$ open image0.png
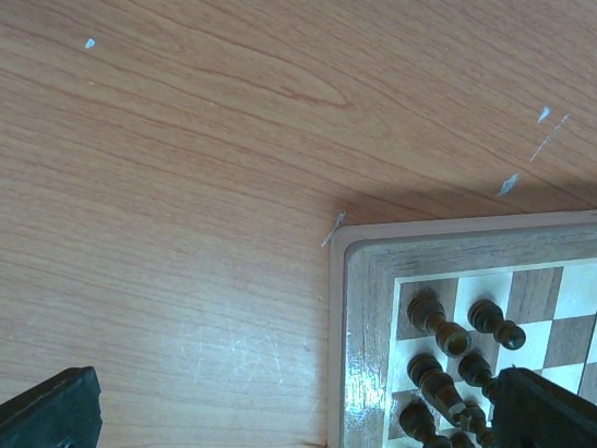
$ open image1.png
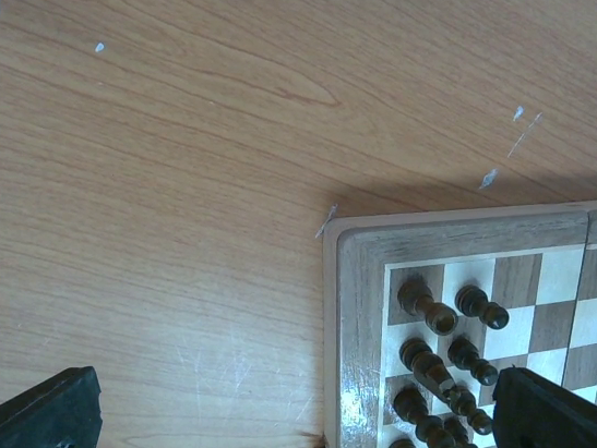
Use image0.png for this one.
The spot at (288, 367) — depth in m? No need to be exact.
0.22m
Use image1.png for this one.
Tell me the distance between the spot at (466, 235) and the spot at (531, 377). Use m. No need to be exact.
0.14m
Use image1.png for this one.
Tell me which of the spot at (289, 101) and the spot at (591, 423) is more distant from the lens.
The spot at (289, 101)
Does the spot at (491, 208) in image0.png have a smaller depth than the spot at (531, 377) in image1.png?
No
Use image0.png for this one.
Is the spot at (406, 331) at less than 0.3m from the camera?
Yes
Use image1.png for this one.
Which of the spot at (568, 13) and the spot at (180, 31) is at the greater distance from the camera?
The spot at (568, 13)
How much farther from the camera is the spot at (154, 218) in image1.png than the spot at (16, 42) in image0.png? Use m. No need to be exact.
0.04m
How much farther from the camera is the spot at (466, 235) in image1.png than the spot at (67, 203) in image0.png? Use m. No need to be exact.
0.04m
